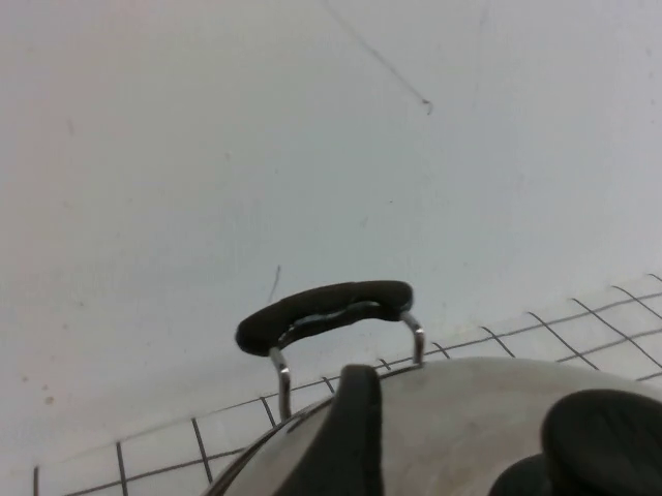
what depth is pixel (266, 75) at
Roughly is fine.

13 inches

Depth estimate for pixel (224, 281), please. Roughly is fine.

15 inches

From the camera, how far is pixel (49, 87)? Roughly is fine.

11 inches

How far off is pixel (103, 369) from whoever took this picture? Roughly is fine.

15 inches

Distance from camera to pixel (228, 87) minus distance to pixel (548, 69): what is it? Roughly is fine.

-4 inches

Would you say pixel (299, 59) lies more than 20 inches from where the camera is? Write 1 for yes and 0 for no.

0

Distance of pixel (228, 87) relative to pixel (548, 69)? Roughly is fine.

9 inches

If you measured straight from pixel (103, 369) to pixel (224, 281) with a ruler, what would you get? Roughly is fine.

3 inches

